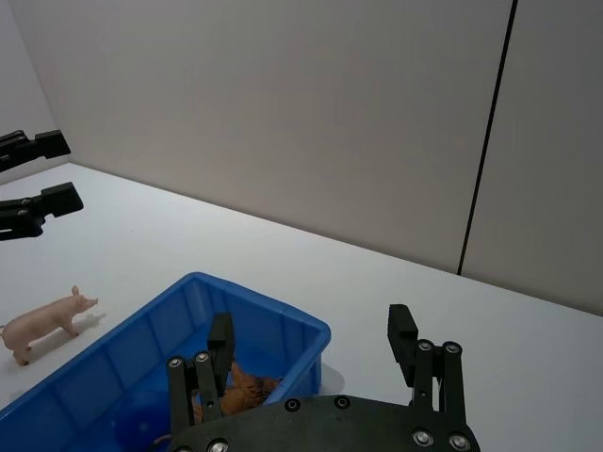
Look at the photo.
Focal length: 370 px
The camera is separated from the pink doll seen at (x=47, y=321) by forty centimetres.
The camera is separated from point (x=561, y=322) by forty-one centimetres.
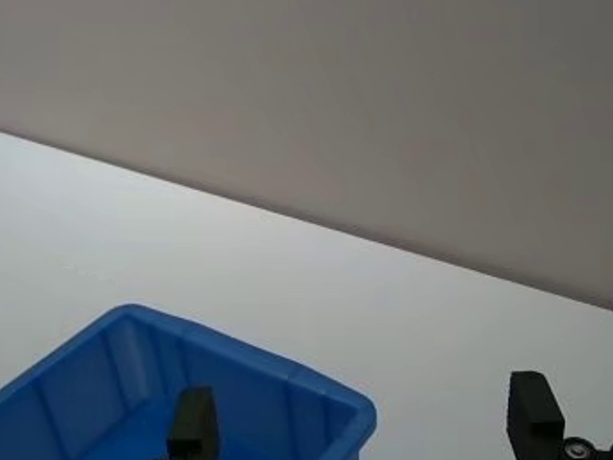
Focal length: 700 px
The camera is separated from point (x=340, y=324) by fifty centimetres.
The camera is separated from point (x=47, y=176) by seventy-four centimetres.
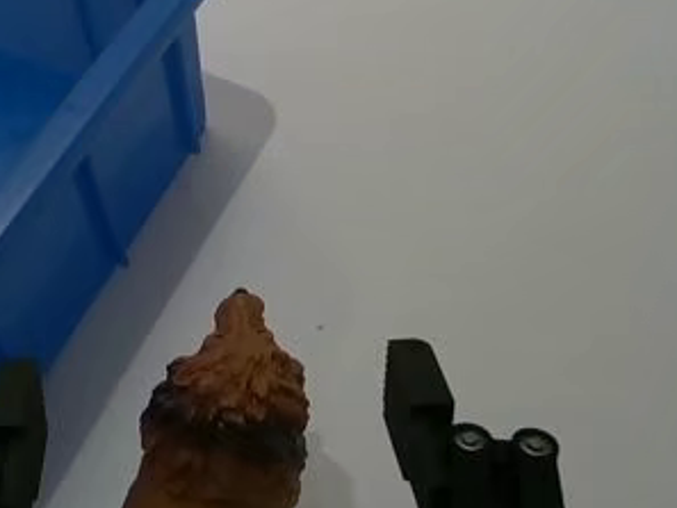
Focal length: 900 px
The camera is separated from the table seen at (x=602, y=64) by thirty-one centimetres.
The camera is separated from point (x=372, y=174) by twenty-eight centimetres.
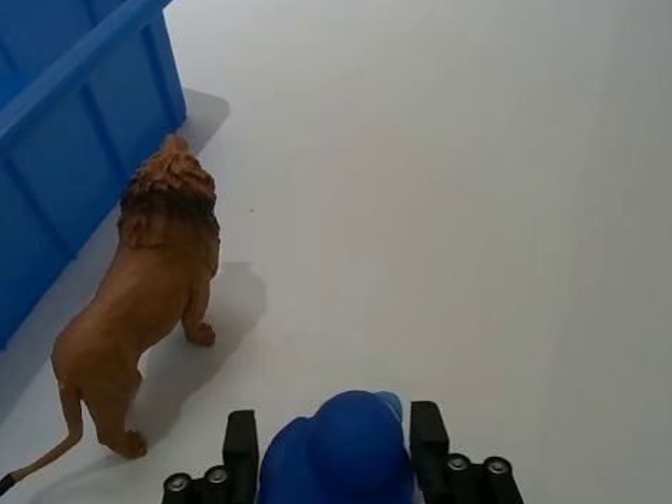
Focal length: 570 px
The camera is separated from the rounded blue toy seen at (x=341, y=478) by fifteen centimetres.
The camera is separated from the box seen at (x=6, y=156) by eighteen centimetres.
